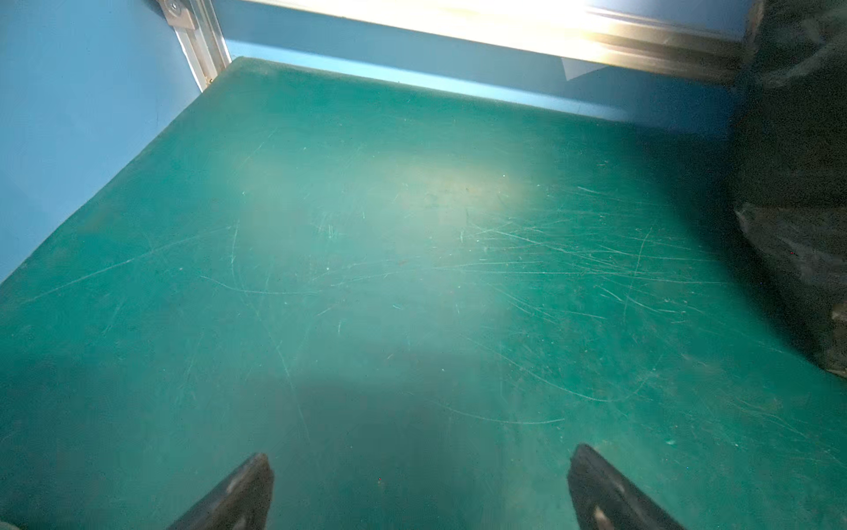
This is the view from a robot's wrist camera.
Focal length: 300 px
wrist-cam TCP alignment to the metal rail at (504, 28) (centimetres; positive means right and up): (8, 16)
the metal rail at (504, 28) offset from the fingertips along pointing direction (centimetres): 28
